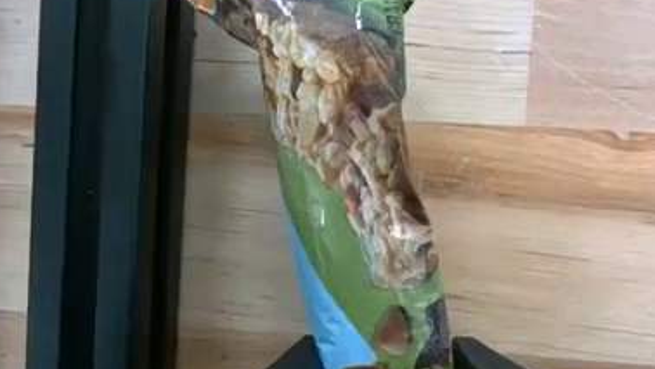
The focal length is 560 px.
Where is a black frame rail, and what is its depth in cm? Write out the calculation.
Pixel: (115, 9)
Endpoints: (34, 210), (181, 216)
Size in pixels = √((181 - 34)² + (216 - 210)²) = 147 px
True size ≈ 2.7 cm
Distance = focal length × true size / size in pixels = 560 × 2.7 / 147 = 10.3 cm
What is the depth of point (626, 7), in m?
0.103
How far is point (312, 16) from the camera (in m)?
0.086
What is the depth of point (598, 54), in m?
0.104
